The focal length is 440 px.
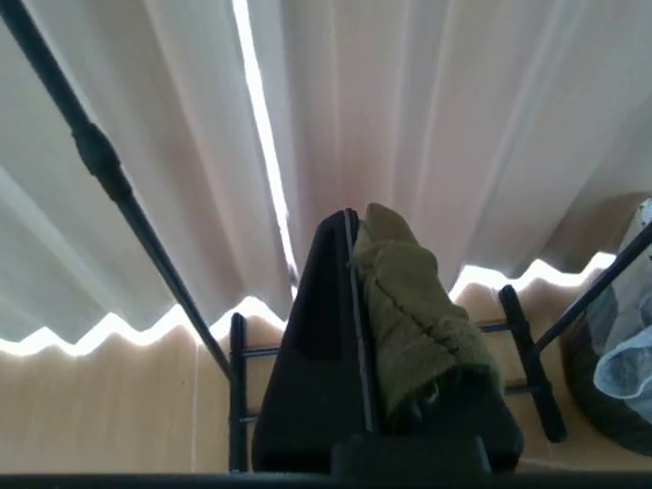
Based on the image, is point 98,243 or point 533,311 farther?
point 533,311

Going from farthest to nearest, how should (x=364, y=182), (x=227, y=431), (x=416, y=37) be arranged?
(x=227, y=431), (x=364, y=182), (x=416, y=37)

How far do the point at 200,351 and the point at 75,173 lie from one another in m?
0.61

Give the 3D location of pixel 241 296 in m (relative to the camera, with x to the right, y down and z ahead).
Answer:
(-0.227, 0.137, 1.168)

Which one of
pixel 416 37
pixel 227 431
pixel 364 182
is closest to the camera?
pixel 416 37

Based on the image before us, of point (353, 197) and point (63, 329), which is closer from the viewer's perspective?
point (353, 197)

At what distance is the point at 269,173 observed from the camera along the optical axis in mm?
731

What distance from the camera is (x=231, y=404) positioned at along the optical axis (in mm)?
1061

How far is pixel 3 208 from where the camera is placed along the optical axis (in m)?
0.79

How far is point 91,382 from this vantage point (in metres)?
1.13

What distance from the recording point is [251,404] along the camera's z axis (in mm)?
1087

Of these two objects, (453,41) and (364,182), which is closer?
(453,41)

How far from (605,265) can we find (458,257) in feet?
1.41

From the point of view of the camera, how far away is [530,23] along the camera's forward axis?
1.814 feet

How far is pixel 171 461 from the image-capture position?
1.02 metres

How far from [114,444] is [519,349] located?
102.2cm

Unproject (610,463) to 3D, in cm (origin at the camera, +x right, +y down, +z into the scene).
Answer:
(63.1, 48.8, 97.5)

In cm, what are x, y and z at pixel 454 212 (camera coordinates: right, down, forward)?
(26.0, -6.6, 90.8)

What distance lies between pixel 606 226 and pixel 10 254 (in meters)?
1.31

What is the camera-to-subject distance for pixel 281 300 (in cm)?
112.2

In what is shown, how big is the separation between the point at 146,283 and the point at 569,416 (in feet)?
3.43

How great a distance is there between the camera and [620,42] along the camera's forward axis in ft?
2.05

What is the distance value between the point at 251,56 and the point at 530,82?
38.9 centimetres
